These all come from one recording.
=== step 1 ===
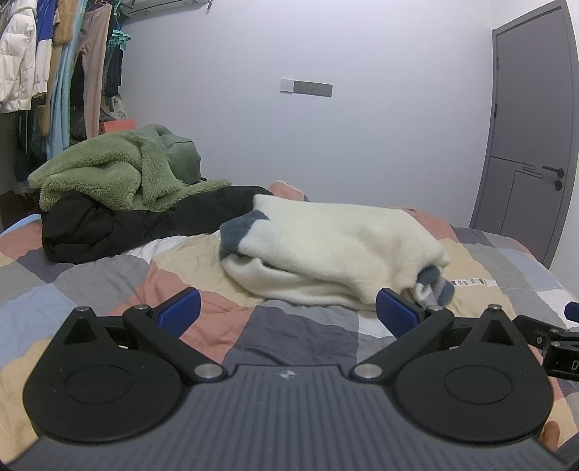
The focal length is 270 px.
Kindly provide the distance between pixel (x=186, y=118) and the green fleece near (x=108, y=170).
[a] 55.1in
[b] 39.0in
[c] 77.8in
a
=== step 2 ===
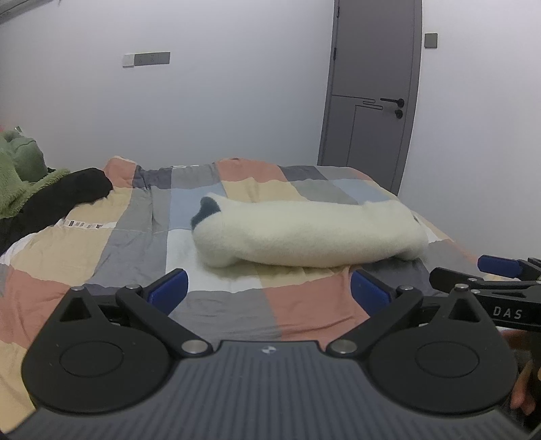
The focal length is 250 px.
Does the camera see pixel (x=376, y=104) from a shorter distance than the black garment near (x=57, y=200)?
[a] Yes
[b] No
b
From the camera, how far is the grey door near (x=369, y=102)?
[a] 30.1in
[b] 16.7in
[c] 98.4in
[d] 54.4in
d
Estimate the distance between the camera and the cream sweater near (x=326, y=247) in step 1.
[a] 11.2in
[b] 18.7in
b
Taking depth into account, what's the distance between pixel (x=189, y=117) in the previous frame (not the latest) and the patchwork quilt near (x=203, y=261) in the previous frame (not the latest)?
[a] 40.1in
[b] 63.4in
b
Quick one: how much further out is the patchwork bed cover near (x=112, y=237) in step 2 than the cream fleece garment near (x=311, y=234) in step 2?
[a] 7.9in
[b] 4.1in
b
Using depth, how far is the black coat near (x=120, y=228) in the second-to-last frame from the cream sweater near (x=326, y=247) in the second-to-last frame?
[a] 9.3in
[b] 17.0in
b
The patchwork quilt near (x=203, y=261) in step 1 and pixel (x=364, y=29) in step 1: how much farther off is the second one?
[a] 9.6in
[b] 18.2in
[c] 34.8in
c
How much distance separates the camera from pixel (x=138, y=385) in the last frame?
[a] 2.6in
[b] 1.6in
b
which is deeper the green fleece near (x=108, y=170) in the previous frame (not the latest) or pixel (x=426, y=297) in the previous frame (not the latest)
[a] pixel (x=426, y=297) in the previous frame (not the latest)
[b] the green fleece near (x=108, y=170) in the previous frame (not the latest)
b
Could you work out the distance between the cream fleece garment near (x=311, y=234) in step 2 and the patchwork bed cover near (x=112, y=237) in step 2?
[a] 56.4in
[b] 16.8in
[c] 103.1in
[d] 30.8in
b
